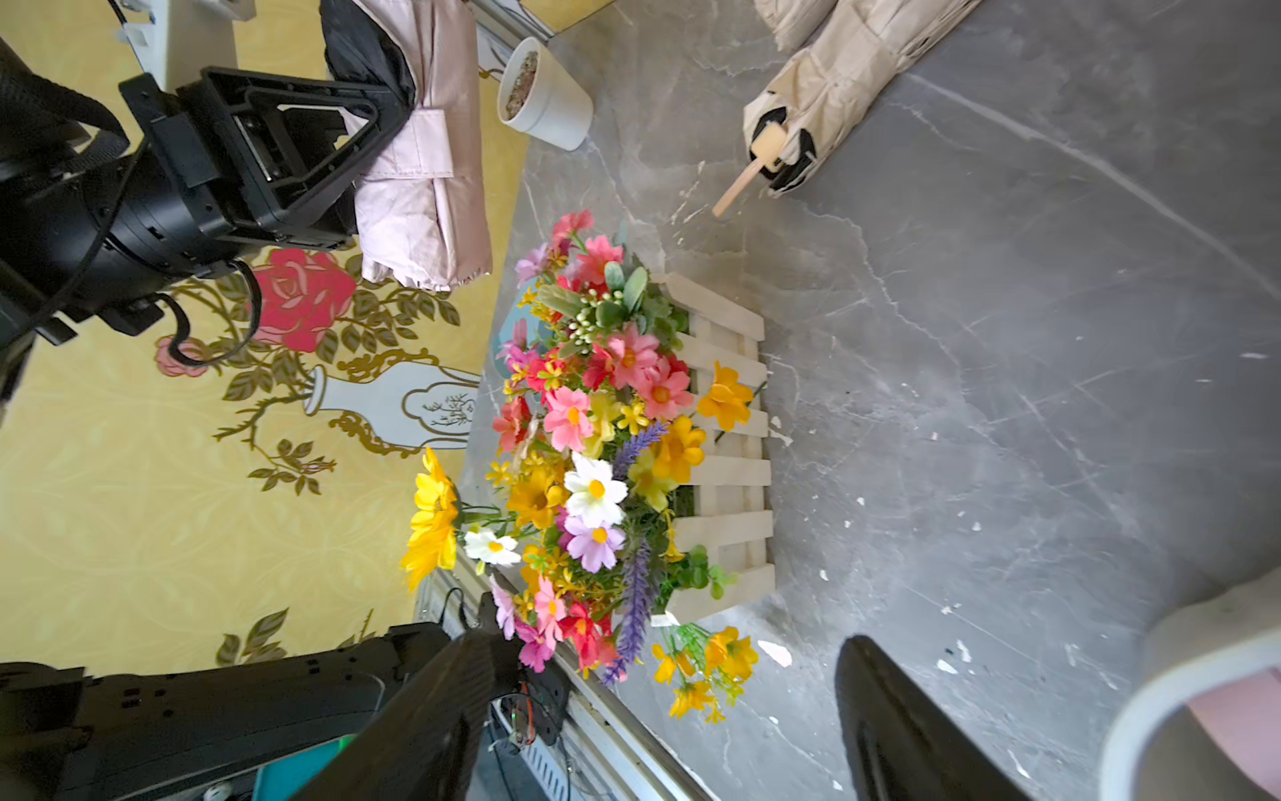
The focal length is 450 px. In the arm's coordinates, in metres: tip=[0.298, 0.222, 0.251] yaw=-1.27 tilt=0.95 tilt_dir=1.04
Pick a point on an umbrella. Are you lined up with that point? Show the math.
Umbrella: at (878, 35)
Spot straight below the gripper: (939, 553)
Gap right in the picture ~ 0.005 m (measured parallel to the ground, though from here the point appears left of the landing spot)
Gap up in the picture ~ 0.298 m
Picture right, in the arm's axes = (cos(yaw), sin(yaw)) = (cos(-1.27), sin(-1.27)) = (0.296, -0.955)
Picture up, in the arm's axes = (-sin(yaw), cos(yaw)) = (0.955, 0.296)
Move = gap right * picture right + gap up * picture up = 0.005 * (0.296, -0.955) + 0.298 * (0.955, 0.296) = (0.286, 0.083) m
New position = tip + move = (0.298, 0.222) + (0.286, 0.083) = (0.584, 0.305) m
Distance to move = sqrt(0.286**2 + 0.083**2) = 0.298 m
Lined up (within 0.02 m)? 0.298 >= 0.02, so no
